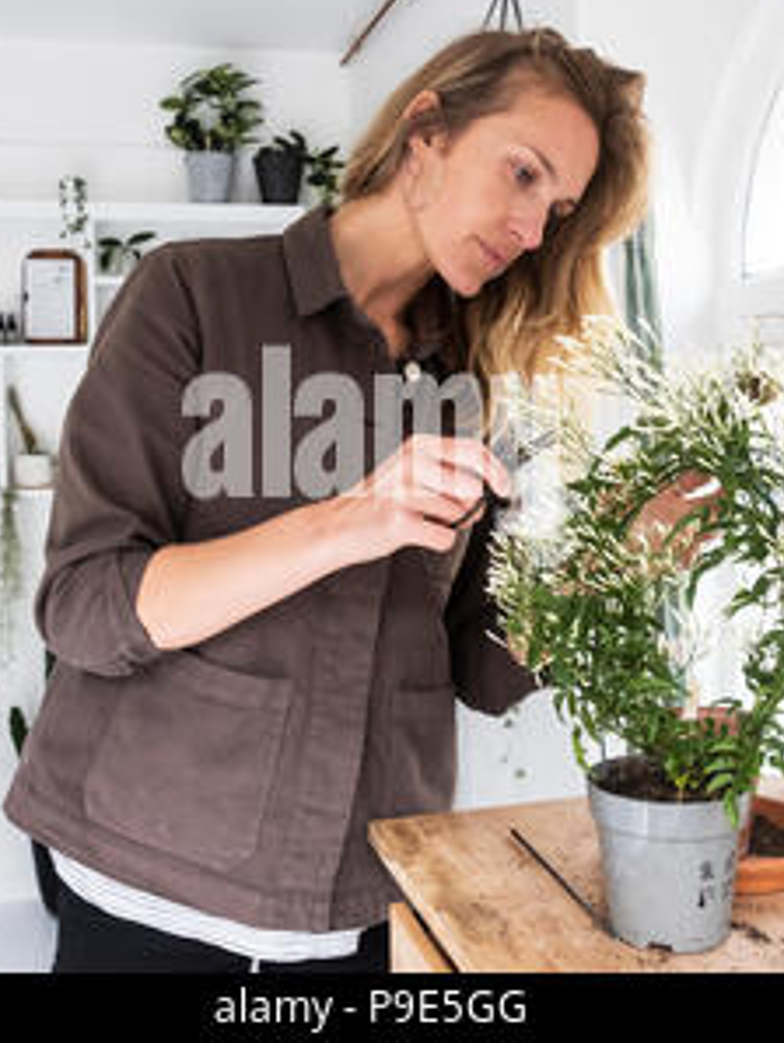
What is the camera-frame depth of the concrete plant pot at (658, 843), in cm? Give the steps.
Edge pixels: (643, 755), (643, 949)
Real size across the view: about 13.2 cm
Size in the image = 949 - 755 = 194 px
Focal length: about 1140 px
Depth = focal length * real size / size in the image = 1140 * 13.2 / 194 = 77.6 cm
